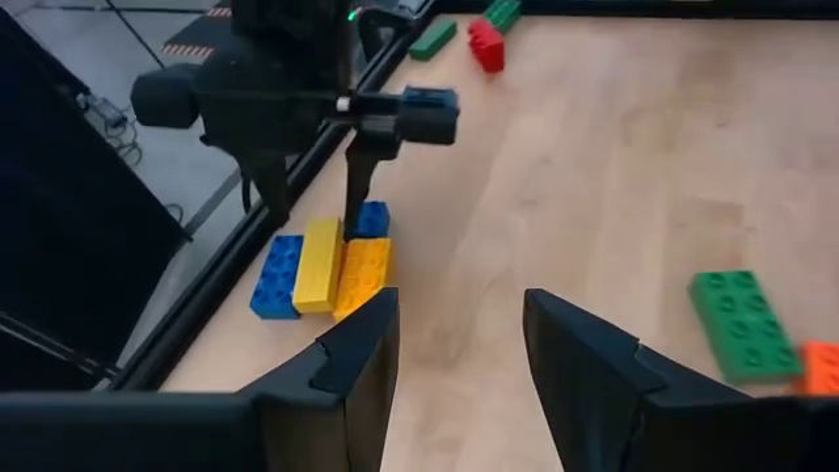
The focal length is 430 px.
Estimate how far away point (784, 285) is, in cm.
26.4
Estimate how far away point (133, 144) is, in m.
2.13
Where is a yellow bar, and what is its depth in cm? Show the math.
Pixel: (319, 270)
Edge pixels: (299, 263), (340, 269)
Span in the image = sqrt((340 - 299)^2 + (269 - 263)^2) = 41 px
Physical span: about 2.8 cm
Depth = focal length * physical span / span in the image = 430 * 2.8 / 41 = 29.4 cm
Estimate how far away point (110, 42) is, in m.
3.03
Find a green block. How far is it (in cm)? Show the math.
Pixel: (743, 329)
Edge pixels: (714, 273), (768, 381)
Span in the image = sqrt((768 - 714)^2 + (381 - 273)^2) = 121 px
Physical span: about 6.4 cm
Depth = focal length * physical span / span in the image = 430 * 6.4 / 121 = 22.7 cm
